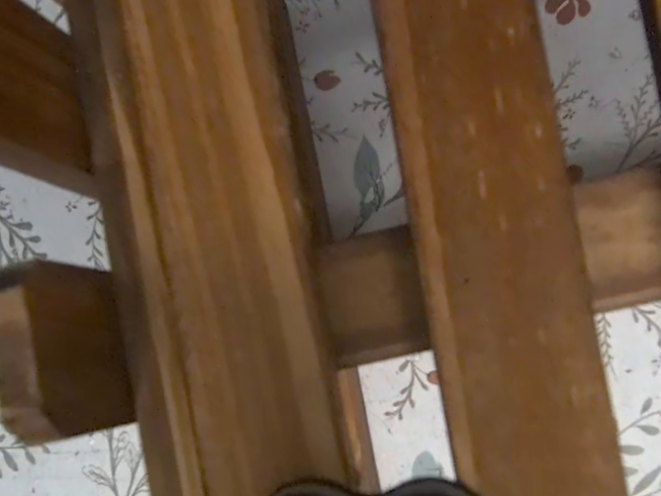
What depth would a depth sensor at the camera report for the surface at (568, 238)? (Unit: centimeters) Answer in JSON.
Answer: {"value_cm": 9.5}
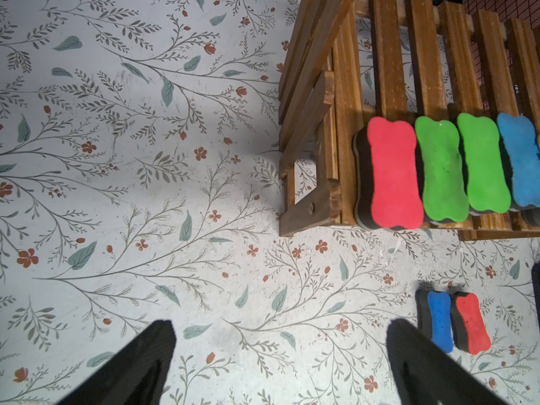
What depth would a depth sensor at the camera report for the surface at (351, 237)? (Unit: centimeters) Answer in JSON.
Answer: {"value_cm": 31.0}
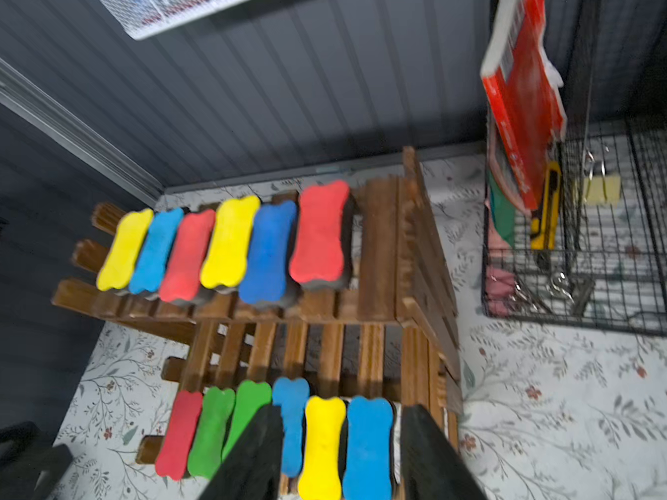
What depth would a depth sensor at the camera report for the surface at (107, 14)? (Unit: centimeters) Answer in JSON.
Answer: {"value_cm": 46.6}
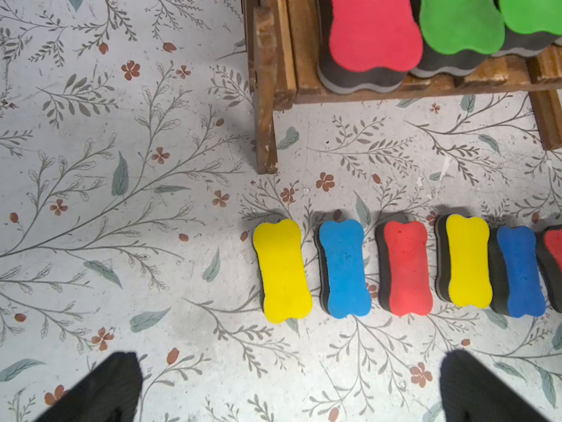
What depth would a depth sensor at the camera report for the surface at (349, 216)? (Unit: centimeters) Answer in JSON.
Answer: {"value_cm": 28.3}
